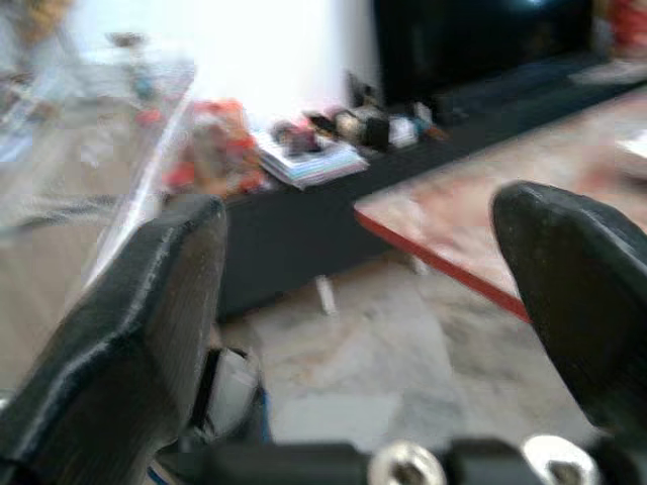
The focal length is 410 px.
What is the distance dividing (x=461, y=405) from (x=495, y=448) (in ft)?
3.481

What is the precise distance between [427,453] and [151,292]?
0.047 metres

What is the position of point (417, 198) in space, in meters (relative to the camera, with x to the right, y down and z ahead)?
(0.116, -0.043, 0.472)

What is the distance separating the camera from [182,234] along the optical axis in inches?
2.82

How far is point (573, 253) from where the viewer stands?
7.1cm

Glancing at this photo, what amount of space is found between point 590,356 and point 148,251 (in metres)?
0.078

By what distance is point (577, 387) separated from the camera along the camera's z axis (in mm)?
74

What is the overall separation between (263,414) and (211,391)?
0.529 ft

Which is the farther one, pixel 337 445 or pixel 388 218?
pixel 388 218

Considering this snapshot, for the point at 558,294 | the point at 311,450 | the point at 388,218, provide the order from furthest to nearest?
the point at 388,218 → the point at 558,294 → the point at 311,450

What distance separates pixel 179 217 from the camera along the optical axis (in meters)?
0.077

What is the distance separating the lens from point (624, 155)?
0.440 metres

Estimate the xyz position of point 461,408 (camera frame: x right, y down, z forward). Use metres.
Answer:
(0.352, 0.424, 0.980)

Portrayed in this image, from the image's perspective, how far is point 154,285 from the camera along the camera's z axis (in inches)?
2.41

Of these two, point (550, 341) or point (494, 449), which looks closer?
point (494, 449)

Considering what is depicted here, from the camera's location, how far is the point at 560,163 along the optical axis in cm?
46.5

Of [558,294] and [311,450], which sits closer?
[311,450]

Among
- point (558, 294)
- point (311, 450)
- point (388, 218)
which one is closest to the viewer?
point (311, 450)

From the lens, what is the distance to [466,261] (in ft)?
1.078

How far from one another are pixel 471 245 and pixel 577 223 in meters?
0.291

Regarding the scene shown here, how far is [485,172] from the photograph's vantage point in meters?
0.497

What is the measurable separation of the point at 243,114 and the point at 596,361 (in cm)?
122.6

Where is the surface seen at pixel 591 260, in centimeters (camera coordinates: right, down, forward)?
(4.6, 0.4, 6.7)
